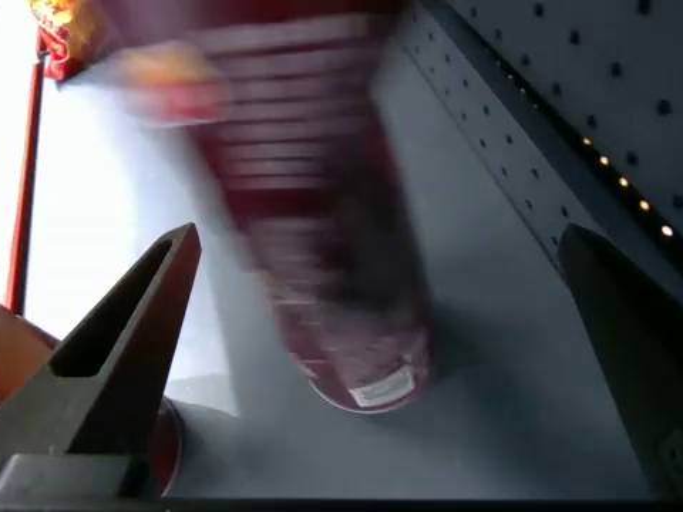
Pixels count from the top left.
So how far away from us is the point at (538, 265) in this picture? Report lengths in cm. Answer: Roughly 24.3 centimeters from the viewpoint.
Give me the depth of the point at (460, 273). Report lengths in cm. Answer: Roughly 25.0 centimeters from the viewpoint.
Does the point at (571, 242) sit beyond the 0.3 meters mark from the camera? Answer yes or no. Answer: No
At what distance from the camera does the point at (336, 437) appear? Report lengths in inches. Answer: The camera is 8.7 inches from the point at (336, 437).
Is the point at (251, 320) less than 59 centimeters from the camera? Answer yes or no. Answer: Yes
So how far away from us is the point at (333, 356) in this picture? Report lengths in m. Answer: Approximately 0.166 meters.
